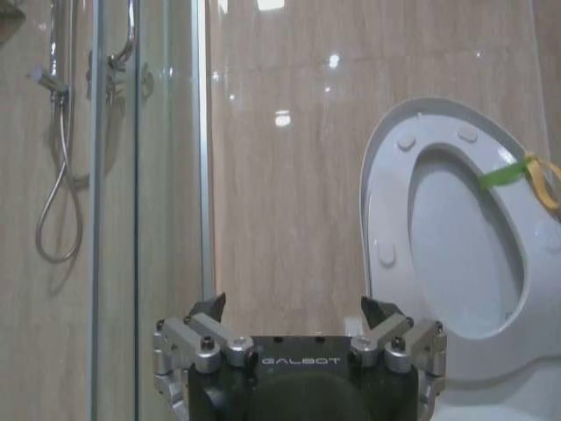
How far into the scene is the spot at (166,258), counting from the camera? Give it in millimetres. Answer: About 641 millimetres
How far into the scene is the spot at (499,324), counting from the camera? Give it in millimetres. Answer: About 545 millimetres
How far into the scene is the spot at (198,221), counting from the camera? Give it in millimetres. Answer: About 826 millimetres
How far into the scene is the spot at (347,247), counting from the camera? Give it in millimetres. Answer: About 848 millimetres
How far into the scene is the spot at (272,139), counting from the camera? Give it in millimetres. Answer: About 888 millimetres
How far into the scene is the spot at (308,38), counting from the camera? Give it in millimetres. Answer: About 909 millimetres
